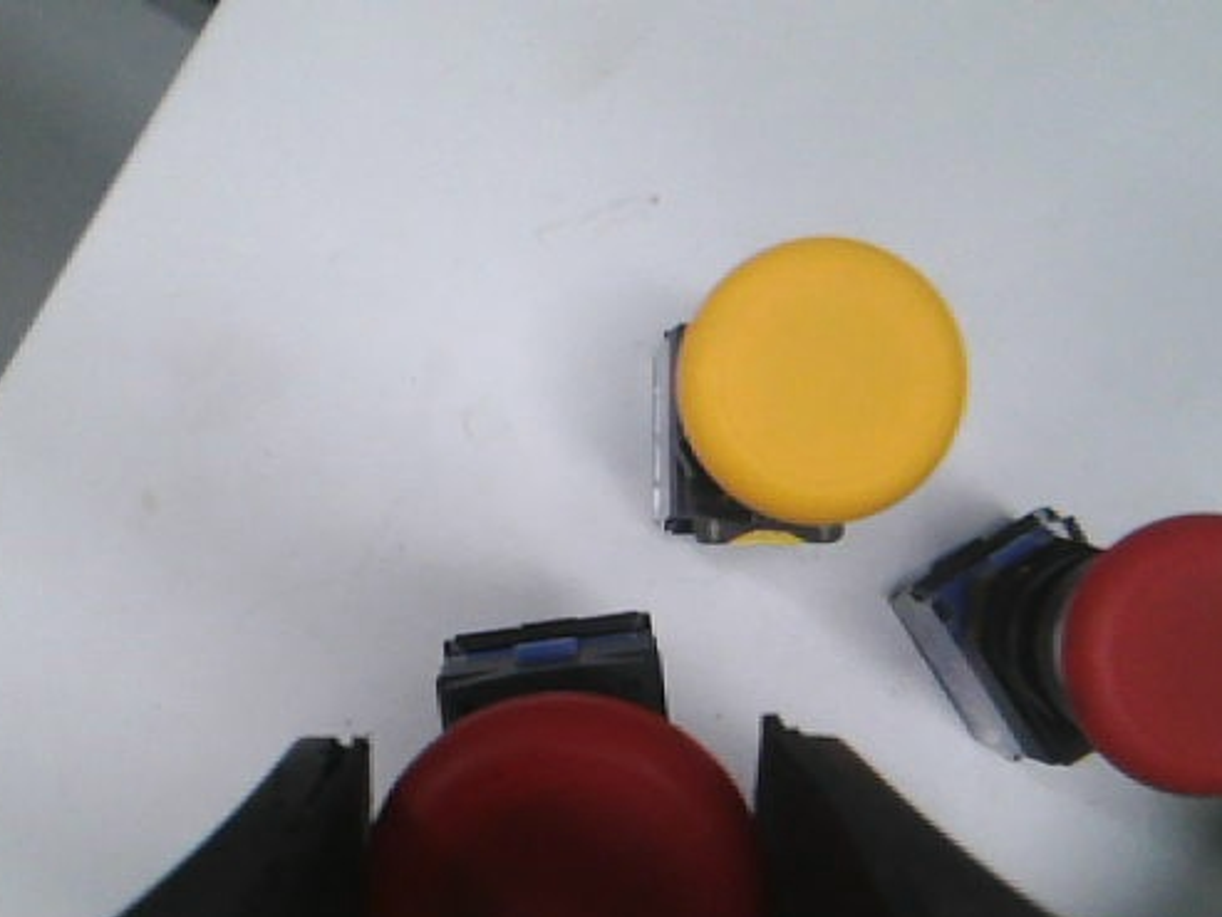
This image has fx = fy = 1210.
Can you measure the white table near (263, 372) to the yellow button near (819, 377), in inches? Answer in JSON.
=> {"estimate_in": 4.6}
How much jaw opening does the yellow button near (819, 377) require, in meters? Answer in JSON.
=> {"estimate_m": 0.038}
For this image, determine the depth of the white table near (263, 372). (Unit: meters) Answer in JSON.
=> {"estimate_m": 0.231}
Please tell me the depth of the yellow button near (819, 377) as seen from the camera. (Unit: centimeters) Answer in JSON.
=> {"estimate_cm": 15.9}
